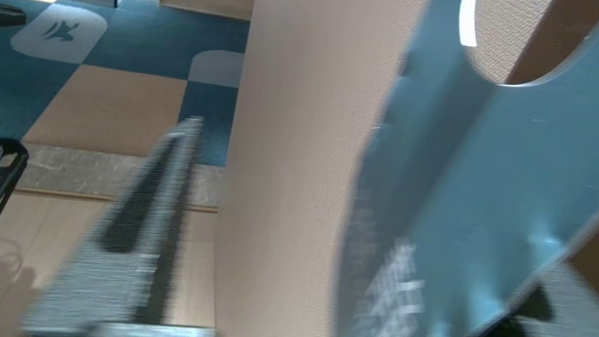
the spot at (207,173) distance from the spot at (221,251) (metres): 0.48
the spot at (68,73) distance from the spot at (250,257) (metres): 1.72
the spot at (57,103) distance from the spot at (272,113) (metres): 1.52
